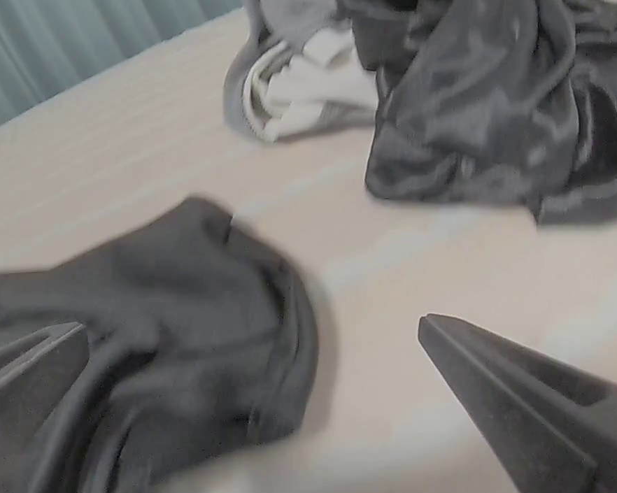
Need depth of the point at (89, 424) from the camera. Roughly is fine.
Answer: about 127 mm
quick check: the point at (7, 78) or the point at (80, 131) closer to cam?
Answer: the point at (80, 131)
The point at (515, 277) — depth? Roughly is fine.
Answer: about 144 mm
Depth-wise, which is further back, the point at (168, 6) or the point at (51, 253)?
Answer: the point at (168, 6)
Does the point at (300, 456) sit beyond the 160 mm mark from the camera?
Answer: no
